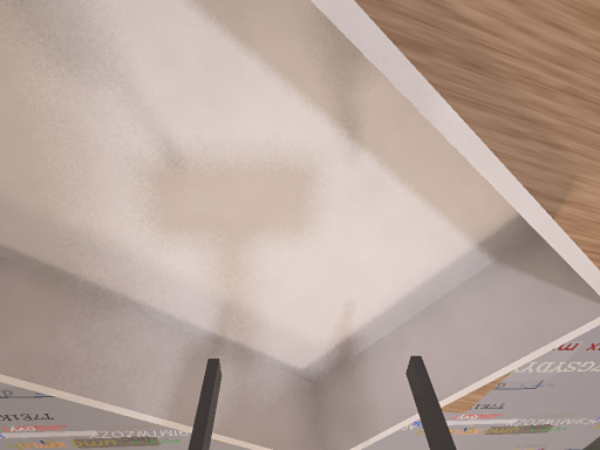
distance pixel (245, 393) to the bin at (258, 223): 11.5cm
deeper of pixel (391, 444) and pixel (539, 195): pixel (391, 444)
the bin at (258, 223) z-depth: 17.7cm
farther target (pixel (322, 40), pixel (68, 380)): pixel (68, 380)
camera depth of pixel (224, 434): 19.6cm
